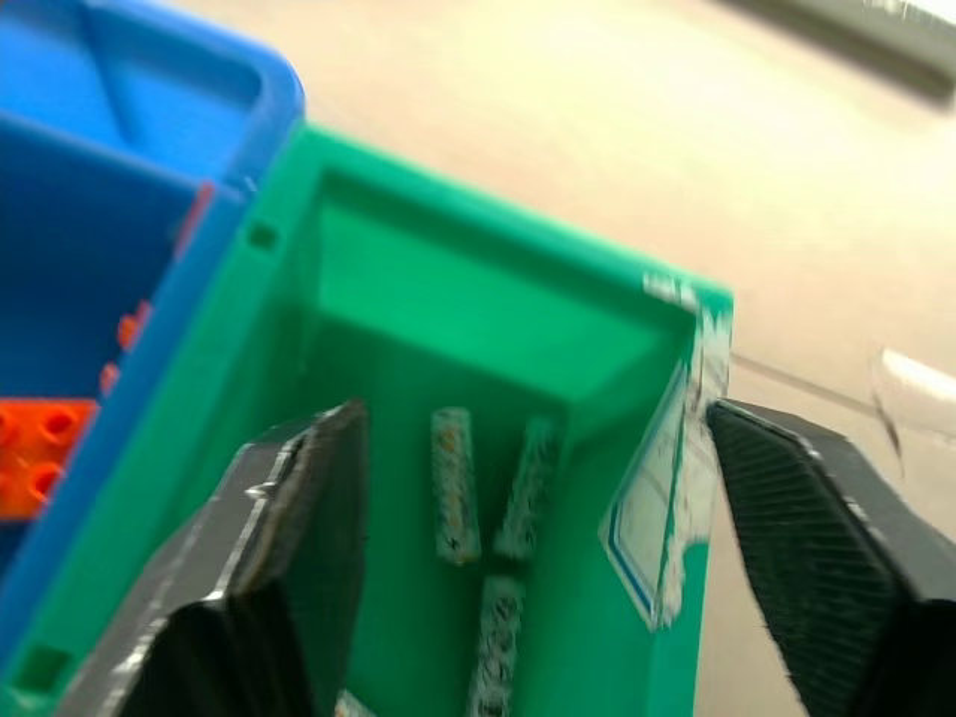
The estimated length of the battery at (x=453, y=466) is 49 mm.
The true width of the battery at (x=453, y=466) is 13 mm.
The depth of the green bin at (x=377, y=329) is 193 mm.
